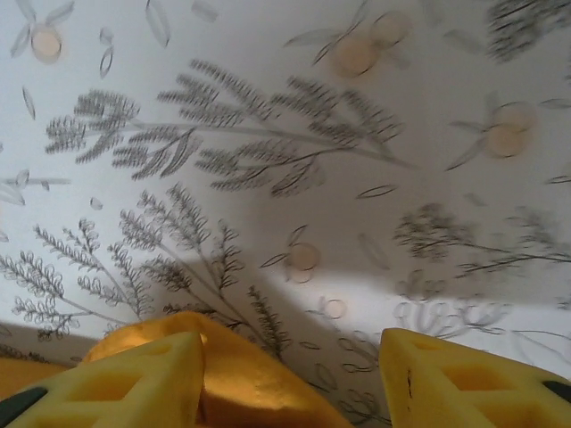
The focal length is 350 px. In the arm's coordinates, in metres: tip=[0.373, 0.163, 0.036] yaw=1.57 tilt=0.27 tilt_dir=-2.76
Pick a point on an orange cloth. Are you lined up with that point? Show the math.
Orange cloth: at (252, 391)
Where the gripper would land: (298, 310)
Gap right in the image ≈ -0.012 m
Gap up in the image ≈ -0.016 m
Image right, in the arm's axes = (cos(yaw), sin(yaw)) = (cos(1.57), sin(1.57)) = (0.001, 1.000)
Image up, in the arm's axes = (-sin(yaw), cos(yaw)) = (-1.000, 0.001)
Move = gap right × image right + gap up × image up = -0.012 × (0.001, 1.000) + (-0.016) × (-1.000, 0.001) = (0.016, -0.012) m
Target = tip + move = (0.373, 0.163) + (0.016, -0.012) = (0.389, 0.151) m
Distance to move = √(0.016² + (-0.012)²) = 0.02000 m
Lined up (within 0.02 m)? 0.02000 ≥ 0.02, so no
